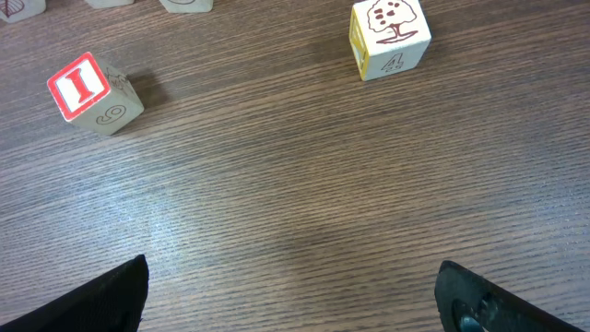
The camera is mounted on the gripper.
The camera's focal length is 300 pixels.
Q1. If the aim is to nudge the cube @ 95,96 so it ends up nearer the tree drawing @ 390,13, should the gripper contact the cube @ 95,96 on its right or left side from the camera's perspective?
A1. left

Q2. Suppose another picture is butted against this photo's right edge. Is the tree drawing nearer that shared border than the opposite edge?
A2. yes

